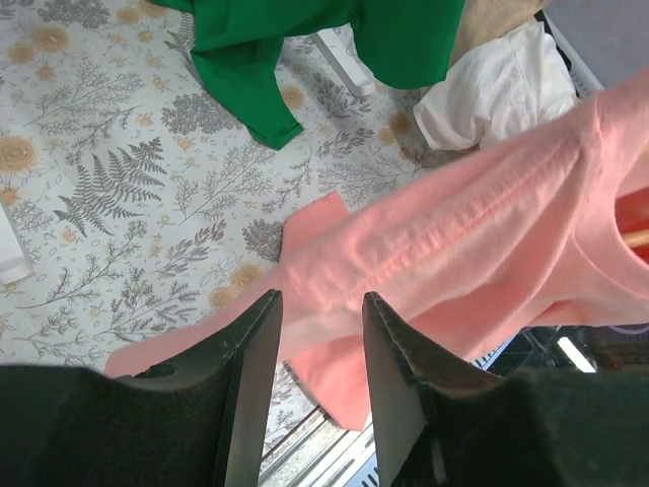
Question: How far back from the lens is point column 74, row 254?
[a] 32.5 inches [b] 18.0 inches [c] 58.7 inches
Answer: b

Question: What is the depth value of point column 226, row 381?
[a] 1.7 inches [b] 2.8 inches [c] 1.0 inches
Answer: b

Question: What depth would a depth sensor at the camera report for point column 234, row 21?
[a] 3.0 inches [b] 5.5 inches [c] 19.2 inches [d] 10.3 inches
Answer: c

